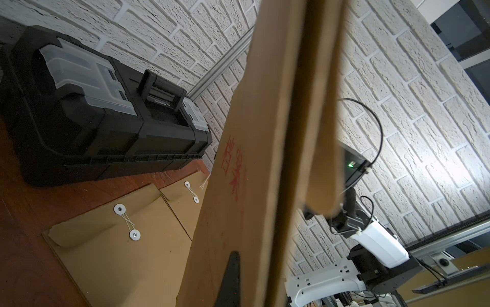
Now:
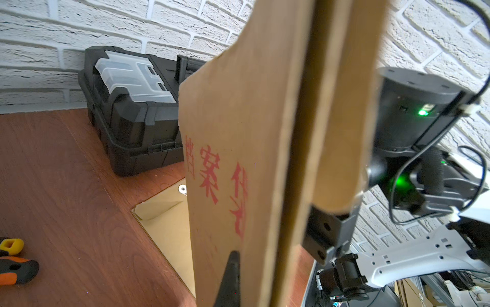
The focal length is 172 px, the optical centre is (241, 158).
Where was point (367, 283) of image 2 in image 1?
[290, 303]
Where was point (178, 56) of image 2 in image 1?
[147, 70]
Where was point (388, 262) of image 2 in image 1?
[309, 284]
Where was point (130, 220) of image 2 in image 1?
[38, 247]
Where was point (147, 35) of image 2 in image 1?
[109, 35]
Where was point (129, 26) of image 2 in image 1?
[89, 19]
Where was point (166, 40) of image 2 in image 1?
[129, 46]
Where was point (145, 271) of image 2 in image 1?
out of view
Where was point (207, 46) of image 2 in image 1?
[170, 66]
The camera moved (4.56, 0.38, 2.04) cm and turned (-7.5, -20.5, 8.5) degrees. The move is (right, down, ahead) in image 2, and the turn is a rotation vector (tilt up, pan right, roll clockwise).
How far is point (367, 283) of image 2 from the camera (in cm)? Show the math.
Same point in image 1: (290, 303)
Lens distortion: small, but non-square pixels can throw off triangulation
Depth by eye ≈ 39.7 cm
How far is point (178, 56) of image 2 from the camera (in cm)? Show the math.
Same point in image 1: (147, 70)
Lens distortion: small, but non-square pixels can throw off triangulation
Depth by eye ≈ 36.6 cm
